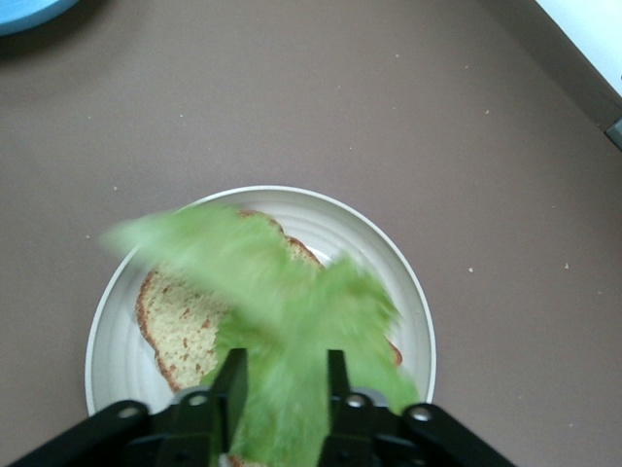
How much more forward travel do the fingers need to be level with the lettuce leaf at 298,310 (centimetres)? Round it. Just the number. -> 3
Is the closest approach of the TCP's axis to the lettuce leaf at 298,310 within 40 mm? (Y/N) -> Y
